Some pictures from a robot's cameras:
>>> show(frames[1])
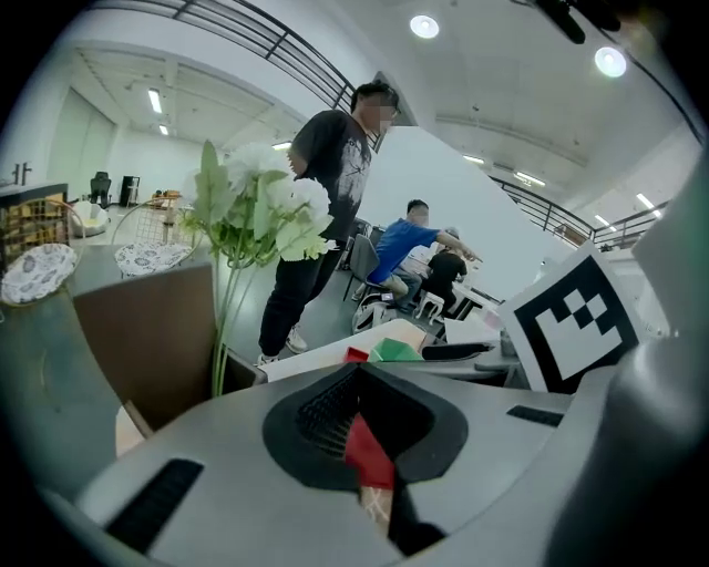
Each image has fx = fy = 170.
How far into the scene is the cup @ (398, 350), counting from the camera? Roughly 0.7 feet from the viewpoint.
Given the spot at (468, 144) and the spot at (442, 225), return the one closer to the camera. The spot at (442, 225) is nearer.
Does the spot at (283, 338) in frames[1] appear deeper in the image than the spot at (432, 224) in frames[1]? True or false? false
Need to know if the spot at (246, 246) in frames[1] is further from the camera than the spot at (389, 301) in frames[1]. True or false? false
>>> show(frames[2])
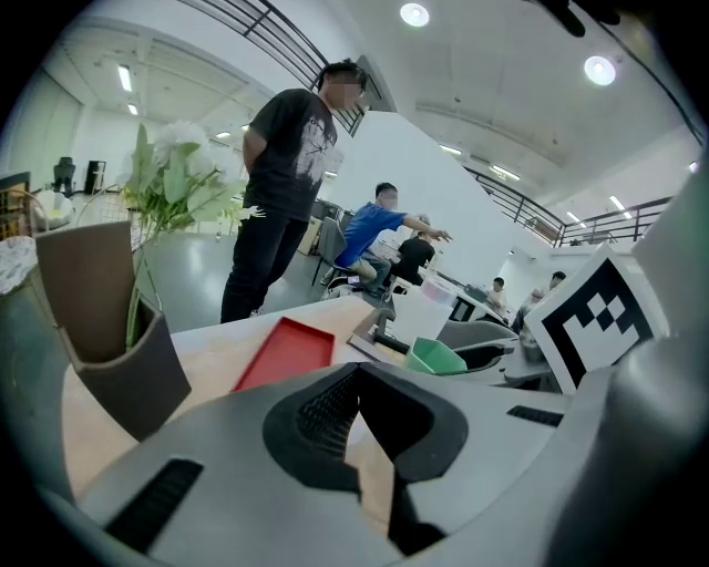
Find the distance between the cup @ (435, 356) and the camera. Roughly 0.6 feet from the viewpoint.
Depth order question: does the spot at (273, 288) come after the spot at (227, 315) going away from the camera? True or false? true
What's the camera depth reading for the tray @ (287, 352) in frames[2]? Close to 0.7 feet.
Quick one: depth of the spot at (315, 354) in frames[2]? About 0.8 feet from the camera.
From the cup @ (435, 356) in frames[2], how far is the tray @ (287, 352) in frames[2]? I get 0.7 feet.
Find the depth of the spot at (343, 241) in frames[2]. I'd say 4.7 feet.
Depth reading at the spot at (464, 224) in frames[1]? Depth: 8.4 feet.
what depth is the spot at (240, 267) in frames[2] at That's 2.0 feet.
